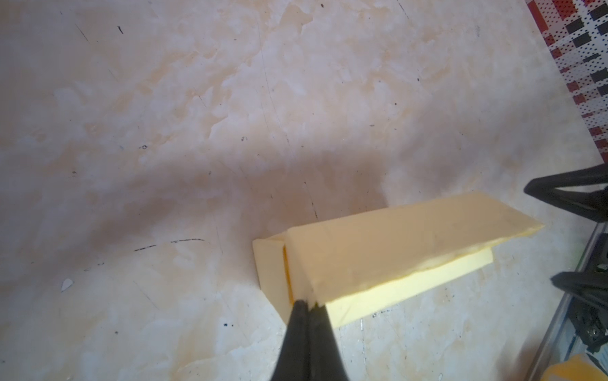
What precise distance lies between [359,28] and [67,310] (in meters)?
0.37

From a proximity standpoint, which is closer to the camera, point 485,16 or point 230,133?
point 230,133

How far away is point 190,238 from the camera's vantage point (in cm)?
19.0

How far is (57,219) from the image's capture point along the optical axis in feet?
0.54

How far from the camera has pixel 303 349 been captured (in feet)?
0.23

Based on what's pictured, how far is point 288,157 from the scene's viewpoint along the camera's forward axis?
22.7cm

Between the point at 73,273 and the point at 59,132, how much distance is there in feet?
0.31

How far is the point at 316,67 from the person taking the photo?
25.1 cm

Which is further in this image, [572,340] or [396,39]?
[572,340]

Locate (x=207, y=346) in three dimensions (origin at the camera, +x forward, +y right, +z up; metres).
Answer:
(0.185, -0.075, -0.113)

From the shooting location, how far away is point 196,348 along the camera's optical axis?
0.18 metres

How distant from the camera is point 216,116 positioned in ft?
0.68

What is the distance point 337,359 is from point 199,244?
0.16 meters

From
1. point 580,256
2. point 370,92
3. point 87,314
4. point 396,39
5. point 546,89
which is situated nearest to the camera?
point 87,314

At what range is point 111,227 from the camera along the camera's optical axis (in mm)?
173

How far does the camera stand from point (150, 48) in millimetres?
196

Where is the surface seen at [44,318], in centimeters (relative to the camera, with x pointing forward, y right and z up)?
(15.6, -16.8, -7.7)

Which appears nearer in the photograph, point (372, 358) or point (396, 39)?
point (372, 358)

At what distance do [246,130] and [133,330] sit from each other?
16.7cm

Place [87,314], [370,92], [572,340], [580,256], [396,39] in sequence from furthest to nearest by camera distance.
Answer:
1. [580,256]
2. [572,340]
3. [396,39]
4. [370,92]
5. [87,314]

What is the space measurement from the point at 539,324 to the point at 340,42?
0.45m

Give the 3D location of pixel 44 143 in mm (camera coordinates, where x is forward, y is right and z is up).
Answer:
(166, -183, 31)

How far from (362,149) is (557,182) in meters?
0.16
